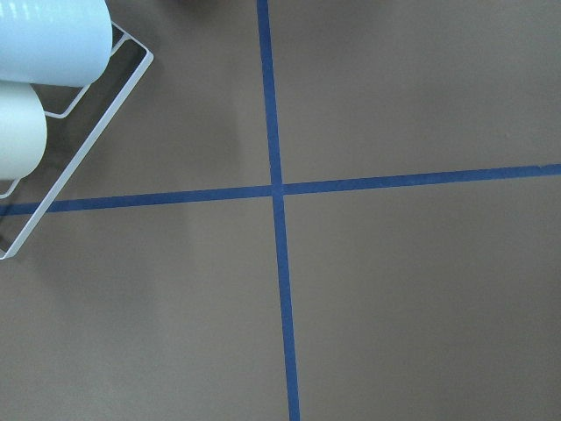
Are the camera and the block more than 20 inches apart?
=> block not visible
How far from the camera would you say the surface at (294, 143) is? Use inches.
=> about 13.4 inches
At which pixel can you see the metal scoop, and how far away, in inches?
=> no metal scoop visible
What's the straight distance from the cup rack at (53, 97) over to the surface at (255, 404)? Use inches.
=> about 12.7 inches
